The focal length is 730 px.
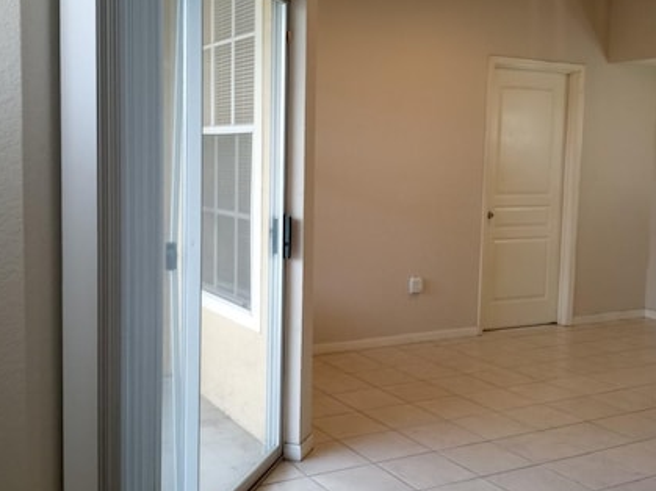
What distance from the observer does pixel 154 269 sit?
170cm

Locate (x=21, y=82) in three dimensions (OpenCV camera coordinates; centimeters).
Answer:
(-61, -32, 145)

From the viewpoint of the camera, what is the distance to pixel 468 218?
17.7 feet

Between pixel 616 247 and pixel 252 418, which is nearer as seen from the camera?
pixel 252 418

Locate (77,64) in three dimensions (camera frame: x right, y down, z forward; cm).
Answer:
(-51, -37, 148)

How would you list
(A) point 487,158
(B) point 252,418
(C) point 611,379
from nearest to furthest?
1. (B) point 252,418
2. (C) point 611,379
3. (A) point 487,158

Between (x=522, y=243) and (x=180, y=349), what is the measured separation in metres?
4.03

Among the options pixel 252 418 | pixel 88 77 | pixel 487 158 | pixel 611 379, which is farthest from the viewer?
pixel 487 158

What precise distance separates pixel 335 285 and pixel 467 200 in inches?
48.3

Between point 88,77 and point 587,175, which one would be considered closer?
point 88,77

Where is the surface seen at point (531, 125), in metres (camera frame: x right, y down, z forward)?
(1.60, -0.94, 5.72)

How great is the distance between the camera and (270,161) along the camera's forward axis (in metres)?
3.01

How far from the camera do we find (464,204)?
212 inches

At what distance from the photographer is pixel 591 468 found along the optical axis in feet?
10.5

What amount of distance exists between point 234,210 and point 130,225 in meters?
1.17

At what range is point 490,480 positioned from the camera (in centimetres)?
304

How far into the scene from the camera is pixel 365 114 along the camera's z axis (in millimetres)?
4916

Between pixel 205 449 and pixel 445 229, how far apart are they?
3079mm

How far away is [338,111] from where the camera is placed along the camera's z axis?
4819 mm

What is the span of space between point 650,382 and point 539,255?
1627 millimetres

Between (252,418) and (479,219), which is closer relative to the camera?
(252,418)

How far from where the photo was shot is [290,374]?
10.4 ft

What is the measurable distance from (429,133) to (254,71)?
2.51 metres
